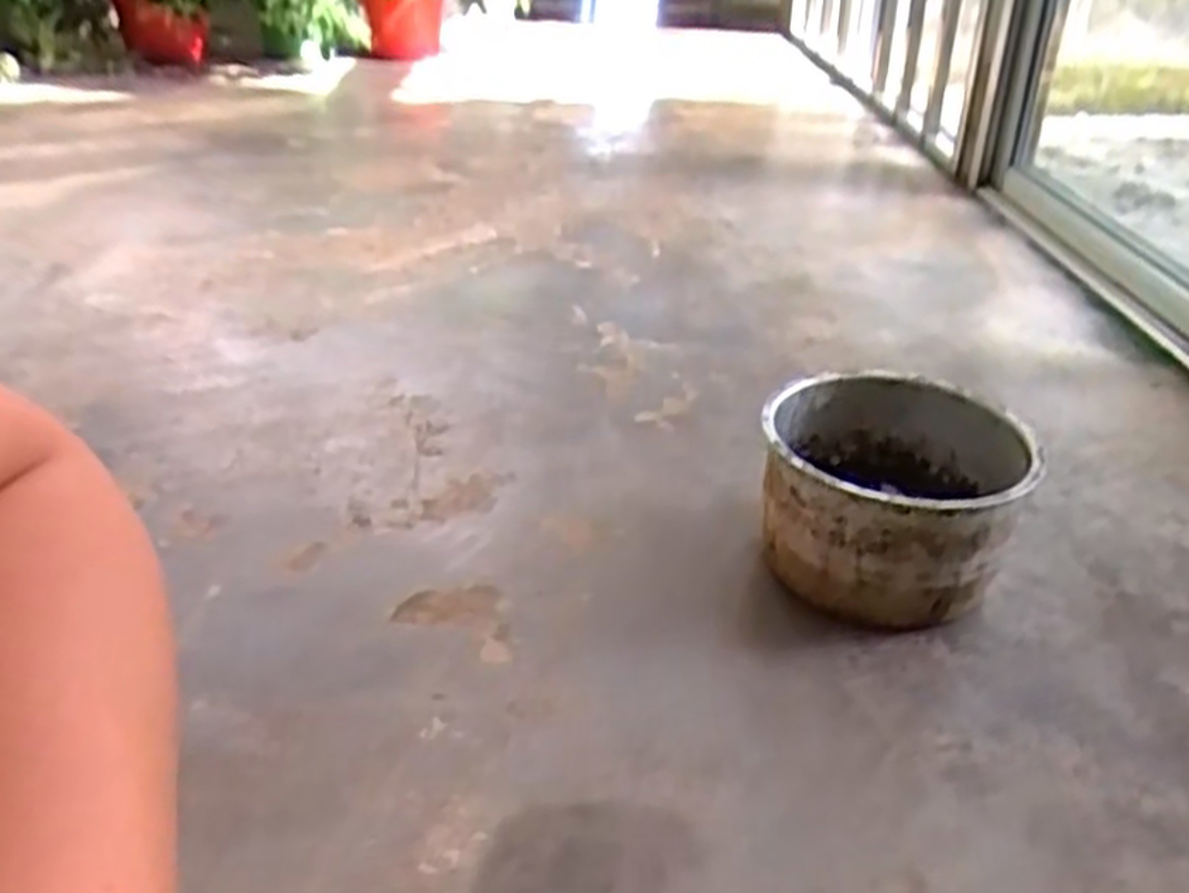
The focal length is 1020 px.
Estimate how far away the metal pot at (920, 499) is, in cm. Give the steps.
Opposite edges: (764, 472), (1045, 472)
True size ~ 23.1 cm
Size in the image = 1045 - 764 = 281 px
Depth = focal length * true size / size in the image = 1020 * 23.1 / 281 = 83.9 cm
